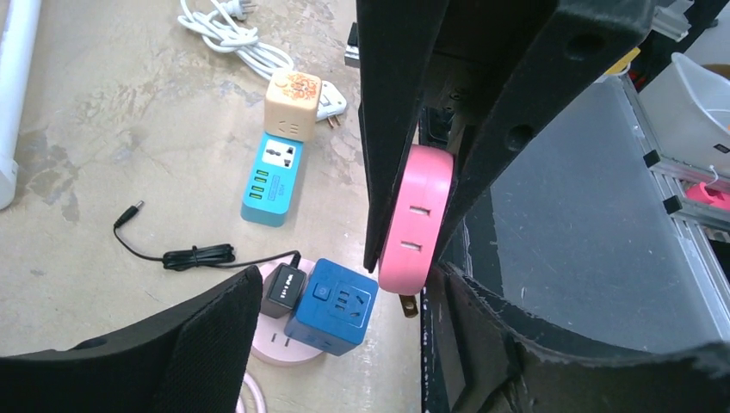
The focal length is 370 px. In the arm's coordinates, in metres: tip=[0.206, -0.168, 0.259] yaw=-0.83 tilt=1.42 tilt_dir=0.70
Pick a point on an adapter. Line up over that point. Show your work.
Adapter: pixel (272, 178)
Where the gripper would land: (284, 370)
Gap right in the picture ≈ -0.041 m
Gap up in the picture ≈ 0.191 m
Picture right, in the arm's axes = (cos(yaw), sin(yaw)) = (cos(-0.83), sin(-0.83)) = (0.675, -0.738)
Picture up, in the arm's axes = (-sin(yaw), cos(yaw)) = (0.738, 0.675)
Move = gap right × picture right + gap up × picture up = -0.041 × (0.675, -0.738) + 0.191 × (0.738, 0.675) = (0.113, 0.159) m
Target = tip + move = (0.206, -0.168) + (0.113, 0.159) = (0.319, -0.009) m
Length of the move = √(0.113² + 0.159²) = 0.195 m
Lined up already (within 0.02 m)? 0.195 ≥ 0.02, so no
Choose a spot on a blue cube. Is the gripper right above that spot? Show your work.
Blue cube: pixel (330, 316)
Where the gripper would land: (284, 370)
Gap right in the picture ≈ 0.024 m
Gap up in the picture ≈ 0.028 m
Picture right, in the arm's axes = (cos(yaw), sin(yaw)) = (cos(-0.83), sin(-0.83)) = (0.675, -0.738)
Picture up, in the arm's axes = (-sin(yaw), cos(yaw)) = (0.738, 0.675)
Move = gap right × picture right + gap up × picture up = 0.024 × (0.675, -0.738) + 0.028 × (0.738, 0.675) = (0.037, 0.001) m
Target = tip + move = (0.206, -0.168) + (0.037, 0.001) = (0.243, -0.167) m
Length of the move = √(0.037² + 0.001²) = 0.037 m
Lined up (within 0.02 m)? 0.037 ≥ 0.02, so no
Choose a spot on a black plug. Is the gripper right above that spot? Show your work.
Black plug: pixel (290, 281)
Where the gripper would land: (284, 370)
Gap right in the picture ≈ -0.011 m
Gap up in the picture ≈ 0.056 m
Picture right, in the arm's axes = (cos(yaw), sin(yaw)) = (cos(-0.83), sin(-0.83)) = (0.675, -0.738)
Picture up, in the arm's axes = (-sin(yaw), cos(yaw)) = (0.738, 0.675)
Move = gap right × picture right + gap up × picture up = -0.011 × (0.675, -0.738) + 0.056 × (0.738, 0.675) = (0.034, 0.046) m
Target = tip + move = (0.206, -0.168) + (0.034, 0.046) = (0.240, -0.122) m
Length of the move = √(0.034² + 0.046²) = 0.057 m
Lined up (within 0.02 m)? 0.057 ≥ 0.02, so no
